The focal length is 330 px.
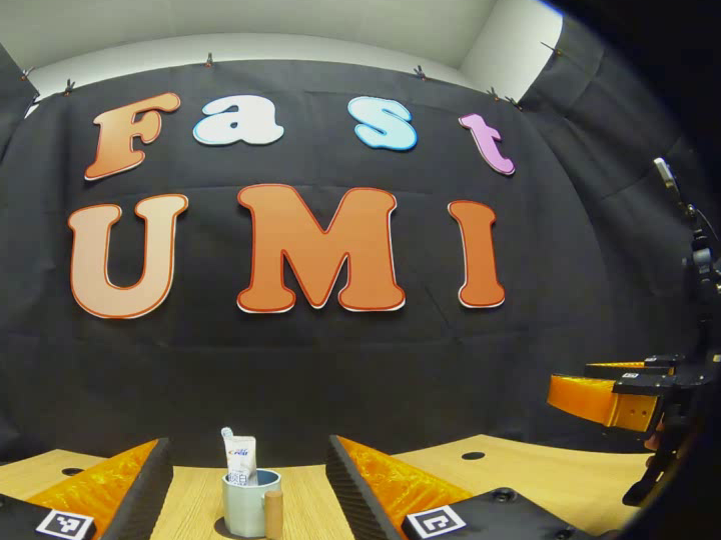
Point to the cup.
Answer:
(248, 505)

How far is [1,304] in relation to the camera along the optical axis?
36.4cm

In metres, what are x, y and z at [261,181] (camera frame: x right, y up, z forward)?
(-0.208, 0.231, 0.673)

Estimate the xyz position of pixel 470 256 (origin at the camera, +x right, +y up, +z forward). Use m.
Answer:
(0.280, 0.043, 0.777)

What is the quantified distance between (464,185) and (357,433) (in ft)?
2.453

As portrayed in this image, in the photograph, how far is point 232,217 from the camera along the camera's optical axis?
0.633 m

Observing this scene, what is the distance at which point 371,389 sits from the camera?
0.645m

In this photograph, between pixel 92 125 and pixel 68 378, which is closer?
pixel 68 378

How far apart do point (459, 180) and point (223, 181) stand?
2.009 ft

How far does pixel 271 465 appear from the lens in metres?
0.537

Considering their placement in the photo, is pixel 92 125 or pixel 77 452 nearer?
pixel 77 452

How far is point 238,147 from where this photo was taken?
2.239 feet

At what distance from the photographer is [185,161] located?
2.086ft

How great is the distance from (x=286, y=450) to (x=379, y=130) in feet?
3.003

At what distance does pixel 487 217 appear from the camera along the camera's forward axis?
2.713 feet

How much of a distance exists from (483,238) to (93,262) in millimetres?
941

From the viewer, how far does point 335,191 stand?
2.350 ft
